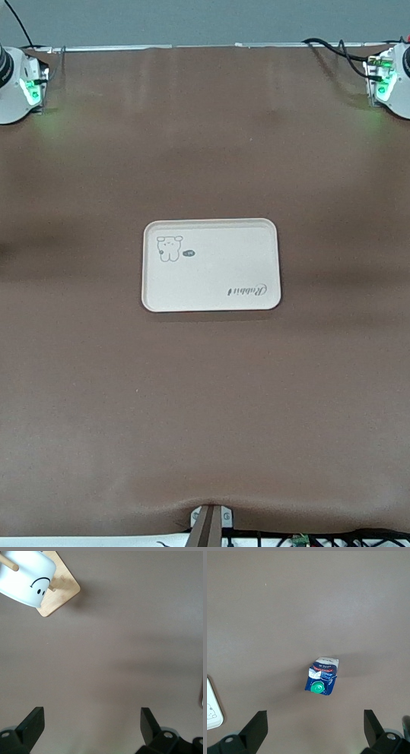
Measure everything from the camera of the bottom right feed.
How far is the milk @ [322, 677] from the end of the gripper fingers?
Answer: 10.0 inches
